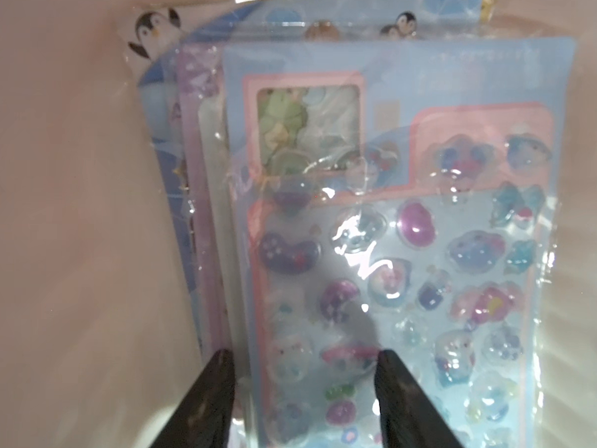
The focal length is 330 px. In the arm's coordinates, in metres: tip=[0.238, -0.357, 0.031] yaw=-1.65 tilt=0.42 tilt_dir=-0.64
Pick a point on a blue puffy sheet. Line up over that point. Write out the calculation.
Blue puffy sheet: pixel (469, 251)
Spot straight below the gripper: (294, 353)
Error right in the image ≈ 0.057 m
Error up in the image ≈ 0.028 m
Image right, in the arm's axes = (cos(yaw), sin(yaw)) = (cos(-1.65), sin(-1.65)) = (-0.079, -0.997)
Image up, in the arm's axes = (-sin(yaw), cos(yaw)) = (0.997, -0.079)
Move = error right × image right + error up × image up = 0.057 × (-0.079, -0.997) + 0.028 × (0.997, -0.079) = (0.023, -0.059) m
New position = tip + move = (0.238, -0.357) + (0.023, -0.059) = (0.261, -0.416) m
Distance to move = √(0.023² + (-0.059)²) = 0.063 m
Lined up to begin with (within 0.02 m)? 0.063 ≥ 0.02, so no
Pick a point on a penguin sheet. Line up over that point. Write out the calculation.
Penguin sheet: pixel (154, 29)
Spot straight below the gripper: (294, 353)
Error right in the image ≈ -0.037 m
Error up in the image ≈ 0.089 m
Image right, in the arm's axes = (cos(yaw), sin(yaw)) = (cos(-1.65), sin(-1.65)) = (-0.079, -0.997)
Image up, in the arm's axes = (-sin(yaw), cos(yaw)) = (0.997, -0.079)
Move = error right × image right + error up × image up = -0.037 × (-0.079, -0.997) + 0.089 × (0.997, -0.079) = (0.092, 0.030) m
New position = tip + move = (0.238, -0.357) + (0.092, 0.030) = (0.330, -0.327) m
Distance to move = √(0.092² + 0.030²) = 0.097 m
Lined up to begin with (within 0.02 m)? 0.097 ≥ 0.02, so no
